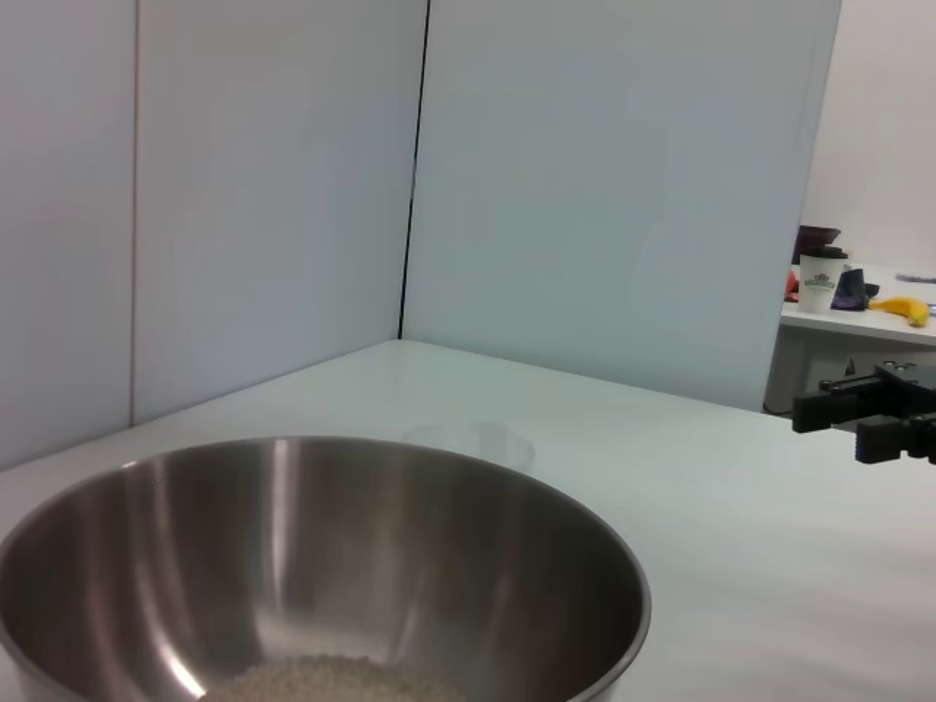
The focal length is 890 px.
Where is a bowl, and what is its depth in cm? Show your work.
Location: (323, 572)
Opposite edges: (325, 438), (325, 654)
Span in the image = 654 - 438 = 216 px
Real span ≈ 9.9 cm
Distance = focal length * real span / span in the image = 890 * 9.9 / 216 = 40.8 cm
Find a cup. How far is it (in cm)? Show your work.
Location: (471, 443)
Opposite edges: (423, 425), (535, 454)
Span in the image = sqrt((535 - 423)^2 + (454 - 425)^2) = 116 px
Real span ≈ 9.7 cm
Distance = focal length * real span / span in the image = 890 * 9.7 / 116 = 74.4 cm
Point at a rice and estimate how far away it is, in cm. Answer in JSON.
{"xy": [323, 680], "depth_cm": 38.3}
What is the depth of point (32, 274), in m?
0.546
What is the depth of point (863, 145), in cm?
251.9
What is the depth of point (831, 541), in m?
0.584
